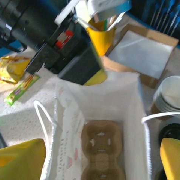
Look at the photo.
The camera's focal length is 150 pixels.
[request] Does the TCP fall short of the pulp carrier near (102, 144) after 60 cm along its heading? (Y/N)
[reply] N
